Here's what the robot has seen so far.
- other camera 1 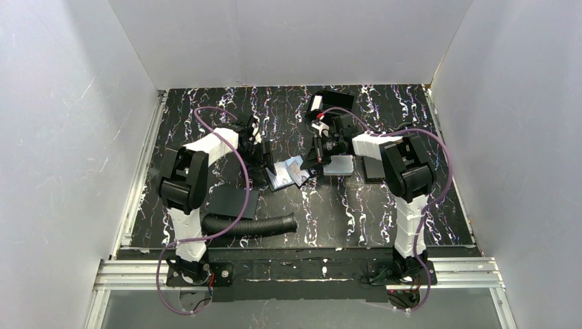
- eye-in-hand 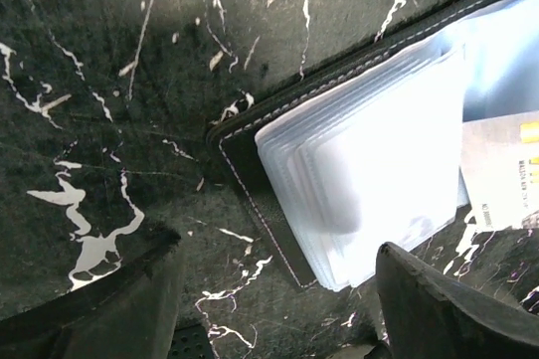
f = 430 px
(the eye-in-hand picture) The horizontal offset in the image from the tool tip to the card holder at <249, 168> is 0.009 m left.
